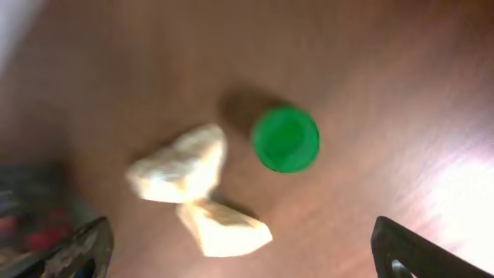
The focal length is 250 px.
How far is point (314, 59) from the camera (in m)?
0.31
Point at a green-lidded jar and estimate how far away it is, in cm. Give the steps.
Position in the image: (285, 139)
Edge pixels: (282, 106), (288, 173)
Apparent span = √((288 - 282)² + (173 - 106)²) = 67 px
Real span ≈ 6.7 cm
Depth = focal length × real span / apparent span = 250 × 6.7 / 67 = 25.0 cm
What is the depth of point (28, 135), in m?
0.43
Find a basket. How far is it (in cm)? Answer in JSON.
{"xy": [31, 208], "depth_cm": 35.0}
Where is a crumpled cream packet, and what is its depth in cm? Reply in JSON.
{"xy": [194, 189], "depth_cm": 30.3}
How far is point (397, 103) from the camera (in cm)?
29.5
